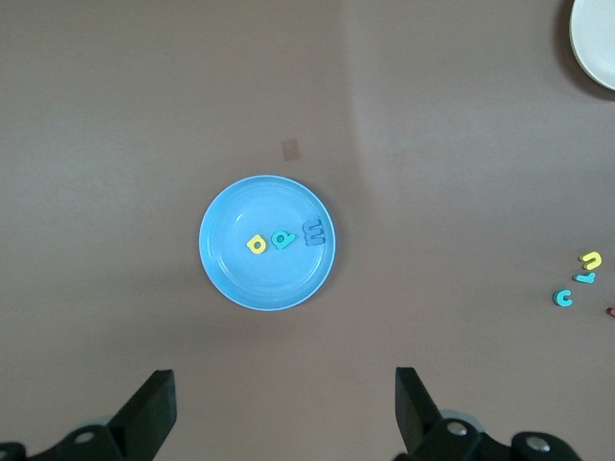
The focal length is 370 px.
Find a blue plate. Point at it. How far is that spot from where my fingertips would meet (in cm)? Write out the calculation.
Where the fingertips would meet: pixel (287, 375), depth ≈ 16.4 cm
Blue plate: pixel (230, 279), depth ≈ 56.0 cm
Ahead = object depth − fingertip depth = 56.0 − 16.4 = 39.6 cm
Right of the fingertips ≈ -11.0 cm
Down from the fingertips ≈ 0.4 cm
Total distance = √(ahead² + right² + down²) = √(39.6² + (-11.0)² + 0.4²) = 41.1 cm
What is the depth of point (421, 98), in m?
0.537
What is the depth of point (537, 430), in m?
0.578
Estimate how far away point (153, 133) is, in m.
0.552
